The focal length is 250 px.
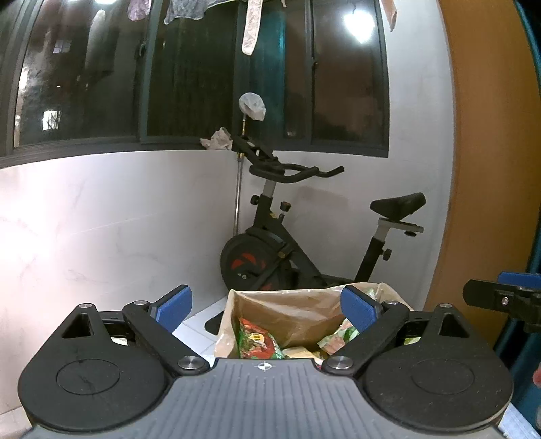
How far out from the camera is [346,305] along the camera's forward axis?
0.403 feet

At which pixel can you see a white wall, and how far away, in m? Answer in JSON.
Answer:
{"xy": [118, 220], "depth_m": 0.961}

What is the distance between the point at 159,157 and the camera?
1103 millimetres

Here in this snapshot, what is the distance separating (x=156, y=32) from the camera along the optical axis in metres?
0.993

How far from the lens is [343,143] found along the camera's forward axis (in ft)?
4.266

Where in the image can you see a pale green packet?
(338, 334)

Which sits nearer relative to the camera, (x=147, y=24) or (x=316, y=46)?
(x=147, y=24)

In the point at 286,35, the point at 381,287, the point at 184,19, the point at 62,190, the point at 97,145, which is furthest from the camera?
the point at 286,35

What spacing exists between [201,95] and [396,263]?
1.458 m

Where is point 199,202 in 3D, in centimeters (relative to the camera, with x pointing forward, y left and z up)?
(135.4, 37.4, 11.7)

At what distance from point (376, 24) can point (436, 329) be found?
5.199 feet

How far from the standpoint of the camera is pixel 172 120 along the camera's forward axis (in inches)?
49.26

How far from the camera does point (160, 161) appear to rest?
3.639 ft

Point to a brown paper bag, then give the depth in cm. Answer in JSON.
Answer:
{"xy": [298, 307], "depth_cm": 43.1}

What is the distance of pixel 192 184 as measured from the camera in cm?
129.5

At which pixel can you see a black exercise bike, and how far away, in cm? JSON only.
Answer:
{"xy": [287, 243], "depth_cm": 121.6}

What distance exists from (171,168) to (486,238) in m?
1.296

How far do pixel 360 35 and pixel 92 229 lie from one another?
166.1cm

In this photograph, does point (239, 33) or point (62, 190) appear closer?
point (62, 190)

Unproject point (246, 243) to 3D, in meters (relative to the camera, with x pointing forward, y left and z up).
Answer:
(1.323, 0.114, -0.100)

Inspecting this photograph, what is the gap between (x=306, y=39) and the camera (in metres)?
1.292
